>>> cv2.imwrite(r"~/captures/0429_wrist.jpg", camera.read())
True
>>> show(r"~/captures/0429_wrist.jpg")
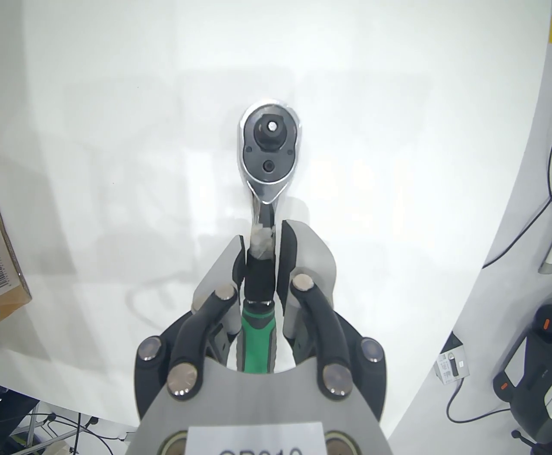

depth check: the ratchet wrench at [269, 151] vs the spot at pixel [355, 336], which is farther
The ratchet wrench at [269, 151].
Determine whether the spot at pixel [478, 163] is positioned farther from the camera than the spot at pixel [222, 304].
Yes.
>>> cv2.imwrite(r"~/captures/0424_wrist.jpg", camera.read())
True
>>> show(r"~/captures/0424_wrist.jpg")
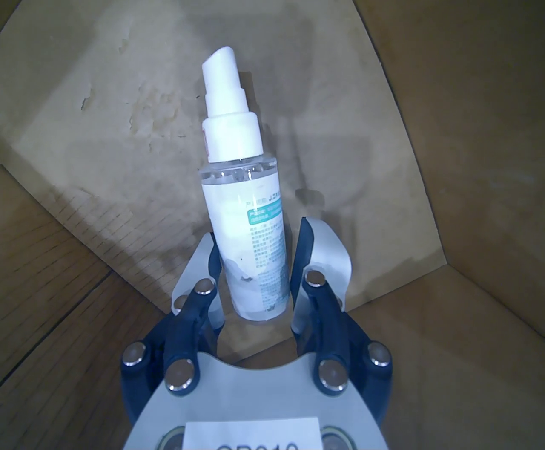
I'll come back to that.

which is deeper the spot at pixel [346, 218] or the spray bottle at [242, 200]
The spot at pixel [346, 218].
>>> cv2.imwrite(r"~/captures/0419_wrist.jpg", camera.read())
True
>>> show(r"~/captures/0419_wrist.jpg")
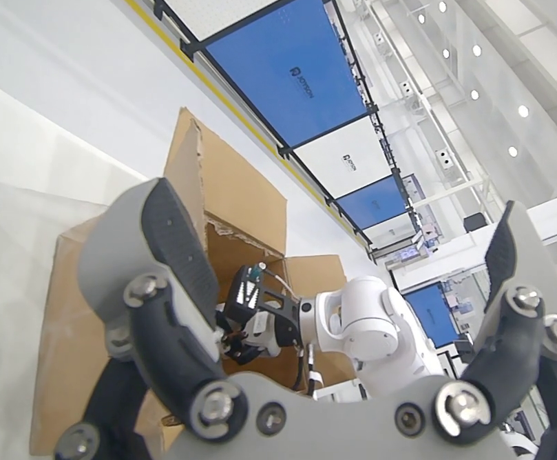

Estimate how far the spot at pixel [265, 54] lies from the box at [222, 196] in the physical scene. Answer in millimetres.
2524 mm.
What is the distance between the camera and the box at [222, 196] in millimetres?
495 mm.
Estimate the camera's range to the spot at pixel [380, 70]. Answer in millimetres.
6962 mm.
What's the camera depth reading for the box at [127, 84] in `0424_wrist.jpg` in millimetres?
103 mm.
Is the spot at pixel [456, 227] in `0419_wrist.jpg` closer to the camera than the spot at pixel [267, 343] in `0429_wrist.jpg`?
No.
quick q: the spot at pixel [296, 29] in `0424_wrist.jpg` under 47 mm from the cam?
No.
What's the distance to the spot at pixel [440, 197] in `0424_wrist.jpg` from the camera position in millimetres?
116 mm.
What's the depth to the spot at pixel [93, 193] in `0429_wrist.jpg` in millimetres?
143 mm.
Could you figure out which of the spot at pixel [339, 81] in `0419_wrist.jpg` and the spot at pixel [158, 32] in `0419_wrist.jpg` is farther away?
The spot at pixel [339, 81] in `0419_wrist.jpg`.
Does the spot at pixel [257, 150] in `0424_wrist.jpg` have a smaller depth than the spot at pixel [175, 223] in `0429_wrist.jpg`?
Yes.
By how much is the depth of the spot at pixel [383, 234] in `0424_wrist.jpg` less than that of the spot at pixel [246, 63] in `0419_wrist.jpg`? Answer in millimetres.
2508 mm.
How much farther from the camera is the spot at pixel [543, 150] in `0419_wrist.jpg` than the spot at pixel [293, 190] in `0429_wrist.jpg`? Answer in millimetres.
5288 mm.
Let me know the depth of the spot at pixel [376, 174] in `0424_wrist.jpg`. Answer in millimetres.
125 mm.
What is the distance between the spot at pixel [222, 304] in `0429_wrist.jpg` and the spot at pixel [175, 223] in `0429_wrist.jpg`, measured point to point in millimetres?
87 mm.
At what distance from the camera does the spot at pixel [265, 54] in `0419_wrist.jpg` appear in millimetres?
2601 mm.
